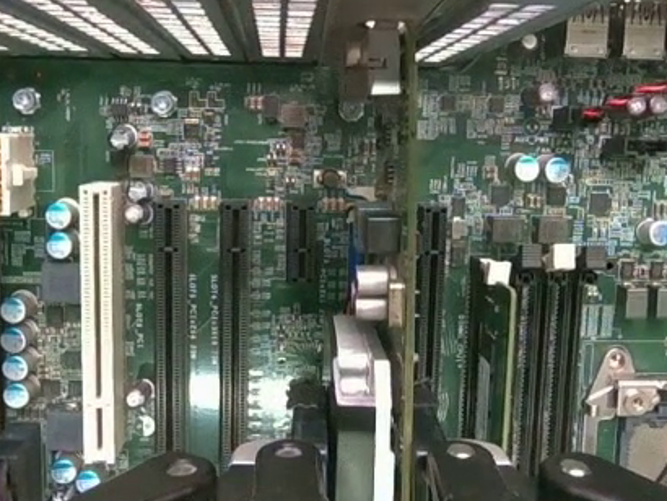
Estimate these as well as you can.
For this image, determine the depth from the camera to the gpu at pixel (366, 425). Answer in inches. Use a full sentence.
The image puts the gpu at pixel (366, 425) at a depth of 5.0 inches.
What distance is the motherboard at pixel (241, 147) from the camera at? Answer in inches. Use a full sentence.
The motherboard at pixel (241, 147) appears at a camera distance of 7.8 inches.
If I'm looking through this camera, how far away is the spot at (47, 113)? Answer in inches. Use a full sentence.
Along the camera's viewing axis, the spot at (47, 113) is 7.6 inches out.
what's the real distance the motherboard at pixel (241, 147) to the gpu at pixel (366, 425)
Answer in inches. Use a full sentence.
The vector from the motherboard at pixel (241, 147) to the gpu at pixel (366, 425) has a length of 4.1 inches.
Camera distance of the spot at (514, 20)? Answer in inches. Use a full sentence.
In camera coordinates, the spot at (514, 20) has a depth of 4.7 inches.
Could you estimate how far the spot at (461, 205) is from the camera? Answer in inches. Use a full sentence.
Looking through the camera, the spot at (461, 205) is about 8.1 inches away.
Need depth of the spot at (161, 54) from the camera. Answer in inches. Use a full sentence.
In this image, the depth of the spot at (161, 54) is roughly 7.2 inches.
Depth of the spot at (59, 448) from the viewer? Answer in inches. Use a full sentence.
From the look of it, the spot at (59, 448) is 8.1 inches from the camera.
